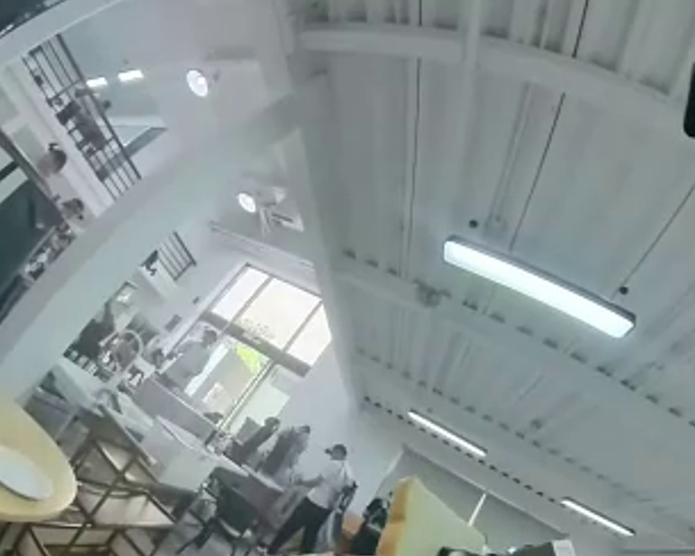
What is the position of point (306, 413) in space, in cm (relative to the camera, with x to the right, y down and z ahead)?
(-55.8, 180.2, 434.1)

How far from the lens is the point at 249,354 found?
4568 mm

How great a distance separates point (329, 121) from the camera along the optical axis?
7.309 feet

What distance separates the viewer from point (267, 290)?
5225 mm

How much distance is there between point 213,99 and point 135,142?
236.4 cm

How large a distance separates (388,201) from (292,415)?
10.498ft

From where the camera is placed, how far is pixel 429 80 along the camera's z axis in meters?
1.74

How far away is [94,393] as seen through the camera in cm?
133.2

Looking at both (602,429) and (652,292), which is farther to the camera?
(602,429)

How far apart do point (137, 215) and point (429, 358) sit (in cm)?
310.4

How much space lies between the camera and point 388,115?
6.604 feet

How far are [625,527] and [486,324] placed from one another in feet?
11.55

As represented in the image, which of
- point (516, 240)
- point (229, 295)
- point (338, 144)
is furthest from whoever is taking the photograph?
point (229, 295)

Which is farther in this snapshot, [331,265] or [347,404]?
[347,404]

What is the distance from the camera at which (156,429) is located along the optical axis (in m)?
1.26

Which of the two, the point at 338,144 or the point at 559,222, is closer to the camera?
the point at 559,222

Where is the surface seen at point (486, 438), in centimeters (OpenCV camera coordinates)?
(173.2, 187.9, 370.1)

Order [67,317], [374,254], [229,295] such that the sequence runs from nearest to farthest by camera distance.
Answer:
[67,317], [374,254], [229,295]

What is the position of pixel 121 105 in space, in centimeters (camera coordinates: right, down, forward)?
(-449.5, -379.6, 641.2)

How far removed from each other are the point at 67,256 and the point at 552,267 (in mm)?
2547

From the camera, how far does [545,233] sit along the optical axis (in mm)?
1918

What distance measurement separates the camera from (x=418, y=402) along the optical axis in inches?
161.43

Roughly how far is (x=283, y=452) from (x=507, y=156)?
3.92 meters
